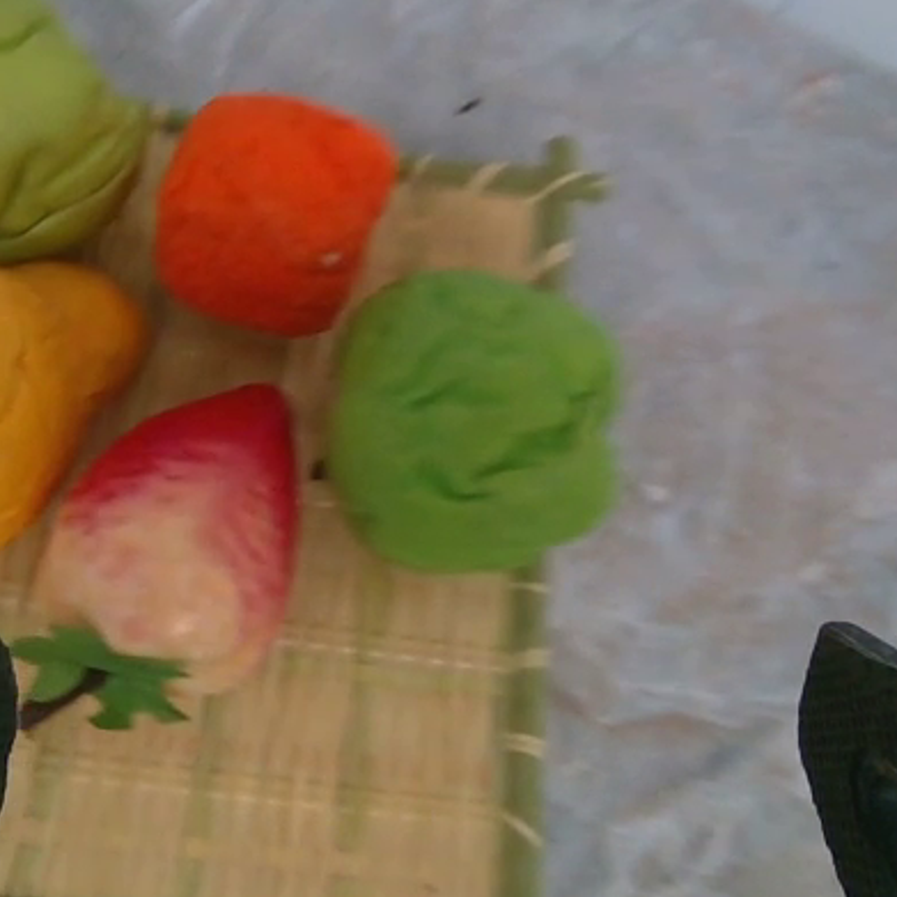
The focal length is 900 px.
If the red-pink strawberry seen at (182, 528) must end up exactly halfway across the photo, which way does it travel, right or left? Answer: right
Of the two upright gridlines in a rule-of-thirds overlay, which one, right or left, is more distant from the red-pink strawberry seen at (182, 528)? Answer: right
